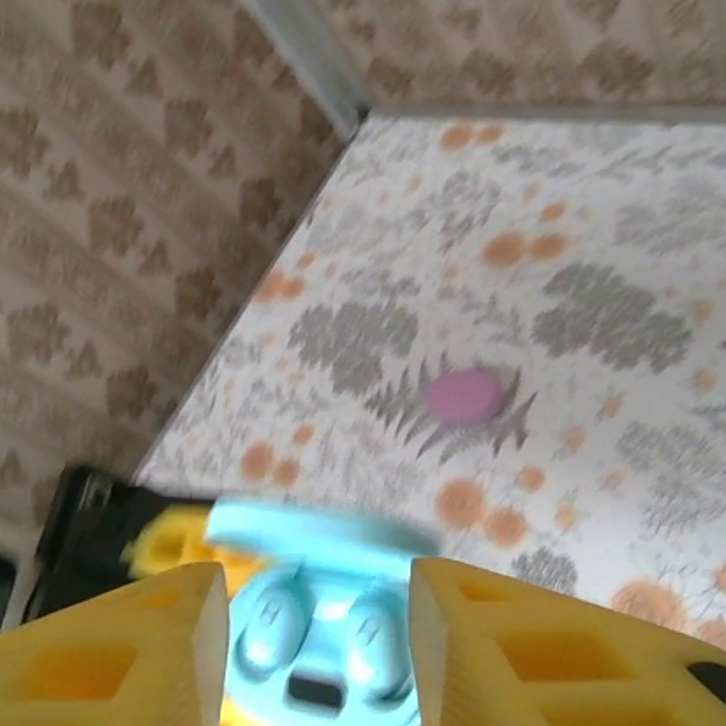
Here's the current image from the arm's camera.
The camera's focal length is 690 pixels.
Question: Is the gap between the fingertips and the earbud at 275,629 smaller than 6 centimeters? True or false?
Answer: false

